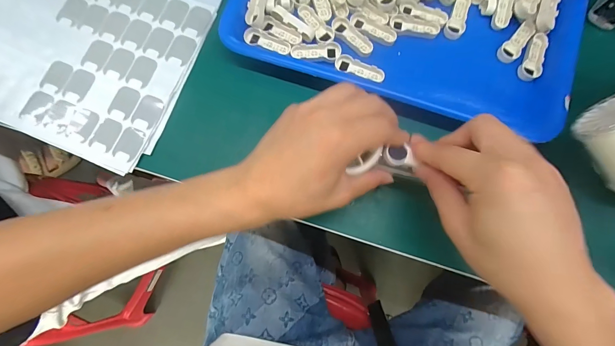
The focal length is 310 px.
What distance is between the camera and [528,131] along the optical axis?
288 millimetres

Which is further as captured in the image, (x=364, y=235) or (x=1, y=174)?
(x=1, y=174)

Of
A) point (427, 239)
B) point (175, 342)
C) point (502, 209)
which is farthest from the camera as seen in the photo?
point (175, 342)

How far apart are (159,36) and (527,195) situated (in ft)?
1.167

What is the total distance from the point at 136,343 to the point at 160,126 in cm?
91.3

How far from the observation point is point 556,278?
0.552ft

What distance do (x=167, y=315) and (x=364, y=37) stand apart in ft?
3.294

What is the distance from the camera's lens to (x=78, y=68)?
1.058 ft

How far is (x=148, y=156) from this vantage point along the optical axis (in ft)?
1.003

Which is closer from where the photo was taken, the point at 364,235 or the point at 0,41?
the point at 364,235

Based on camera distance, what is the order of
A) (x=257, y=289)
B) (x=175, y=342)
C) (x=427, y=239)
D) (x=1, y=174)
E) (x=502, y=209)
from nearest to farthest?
(x=502, y=209) < (x=427, y=239) < (x=257, y=289) < (x=1, y=174) < (x=175, y=342)

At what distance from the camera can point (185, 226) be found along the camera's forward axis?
0.658 feet

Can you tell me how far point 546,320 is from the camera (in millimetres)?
172

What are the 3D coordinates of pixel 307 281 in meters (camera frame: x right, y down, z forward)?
(0.000, 0.170, 0.490)

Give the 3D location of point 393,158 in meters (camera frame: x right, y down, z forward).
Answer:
(0.069, -0.012, 0.249)

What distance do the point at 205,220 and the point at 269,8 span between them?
23.3 cm

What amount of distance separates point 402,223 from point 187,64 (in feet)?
0.876

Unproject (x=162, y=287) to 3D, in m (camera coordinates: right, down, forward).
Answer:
(-0.446, 0.351, 0.957)

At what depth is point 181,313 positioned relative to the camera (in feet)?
3.245

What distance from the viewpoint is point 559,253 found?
0.170 meters

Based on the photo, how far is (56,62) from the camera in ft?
1.056

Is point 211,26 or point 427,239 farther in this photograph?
point 211,26

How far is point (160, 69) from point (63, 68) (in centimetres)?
9.9
